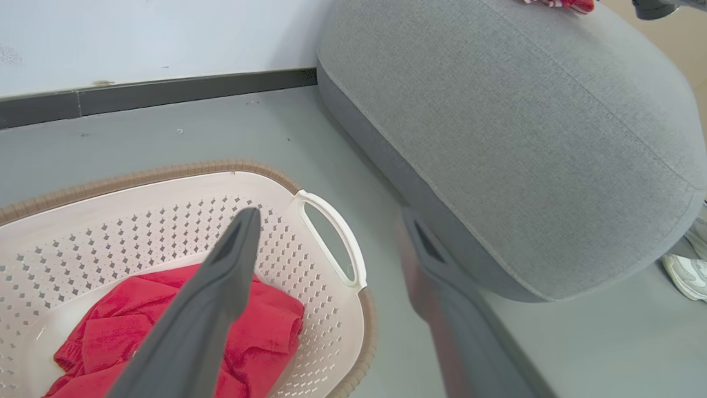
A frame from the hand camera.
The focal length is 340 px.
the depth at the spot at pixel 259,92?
It's about 63.4 cm away.
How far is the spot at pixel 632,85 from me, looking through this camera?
I'd say 38.1 cm.
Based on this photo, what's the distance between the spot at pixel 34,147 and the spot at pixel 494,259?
61.9 cm
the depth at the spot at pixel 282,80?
Roughly 64.9 cm.
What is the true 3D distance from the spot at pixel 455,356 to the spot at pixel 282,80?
roughly 65.8 cm
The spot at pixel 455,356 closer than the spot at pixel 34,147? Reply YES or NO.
YES
